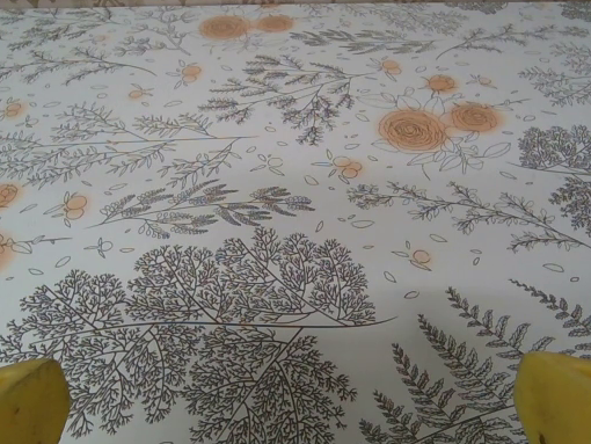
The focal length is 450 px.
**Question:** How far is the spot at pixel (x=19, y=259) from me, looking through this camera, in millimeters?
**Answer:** The spot at pixel (x=19, y=259) sits about 210 millimeters away.

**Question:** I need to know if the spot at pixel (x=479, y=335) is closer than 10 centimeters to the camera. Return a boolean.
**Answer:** false

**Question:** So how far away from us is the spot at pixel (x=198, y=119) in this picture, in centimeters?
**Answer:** 27.7 centimeters.

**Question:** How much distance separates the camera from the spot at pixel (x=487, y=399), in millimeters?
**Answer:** Close to 170 millimeters.

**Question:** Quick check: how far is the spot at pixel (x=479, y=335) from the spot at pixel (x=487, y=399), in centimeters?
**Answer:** About 2.6 centimeters.

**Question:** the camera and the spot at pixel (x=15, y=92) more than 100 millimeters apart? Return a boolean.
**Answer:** true

